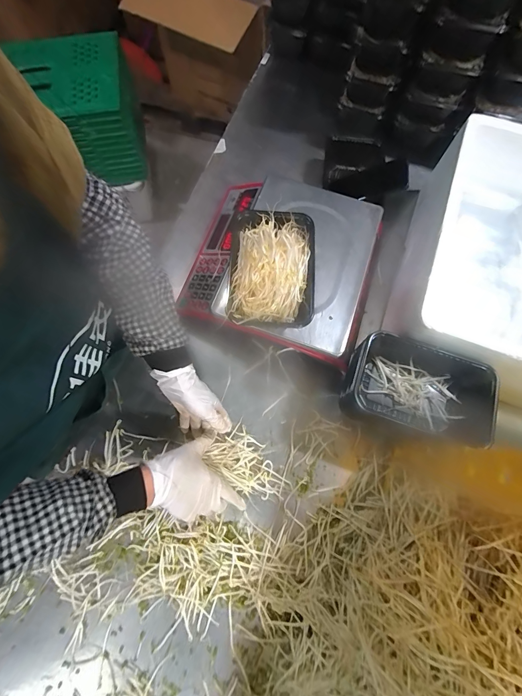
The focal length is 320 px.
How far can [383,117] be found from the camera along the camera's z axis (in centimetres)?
68.7

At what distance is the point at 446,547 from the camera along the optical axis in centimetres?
44.3

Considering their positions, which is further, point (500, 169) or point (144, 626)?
point (500, 169)

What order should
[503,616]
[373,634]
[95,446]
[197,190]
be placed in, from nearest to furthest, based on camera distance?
[503,616]
[373,634]
[95,446]
[197,190]

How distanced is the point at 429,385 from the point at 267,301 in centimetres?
28.3

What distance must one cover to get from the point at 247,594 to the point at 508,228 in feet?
2.605

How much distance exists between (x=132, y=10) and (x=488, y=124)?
164.0 centimetres

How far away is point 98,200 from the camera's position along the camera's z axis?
33.0 centimetres

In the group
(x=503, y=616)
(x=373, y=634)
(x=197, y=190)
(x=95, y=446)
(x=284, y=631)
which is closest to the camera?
(x=503, y=616)

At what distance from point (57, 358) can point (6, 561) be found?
0.683ft

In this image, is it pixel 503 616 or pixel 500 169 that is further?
pixel 500 169

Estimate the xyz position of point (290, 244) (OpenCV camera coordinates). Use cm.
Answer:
(4.2, -15.1, 45.3)

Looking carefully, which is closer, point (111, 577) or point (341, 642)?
point (341, 642)

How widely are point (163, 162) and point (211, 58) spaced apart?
58.0cm

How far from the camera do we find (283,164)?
2.434ft

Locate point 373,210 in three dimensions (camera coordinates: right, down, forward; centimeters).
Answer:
(20.2, -24.9, 56.3)

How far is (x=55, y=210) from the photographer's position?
0.256m

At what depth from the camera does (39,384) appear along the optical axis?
0.890 feet

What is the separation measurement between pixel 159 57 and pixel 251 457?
2.523m

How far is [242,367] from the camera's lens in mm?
592

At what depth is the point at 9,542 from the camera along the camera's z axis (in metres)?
0.324

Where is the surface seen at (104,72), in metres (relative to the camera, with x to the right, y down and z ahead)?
(-0.586, -1.033, 1.119)

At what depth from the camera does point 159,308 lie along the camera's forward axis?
41.7cm
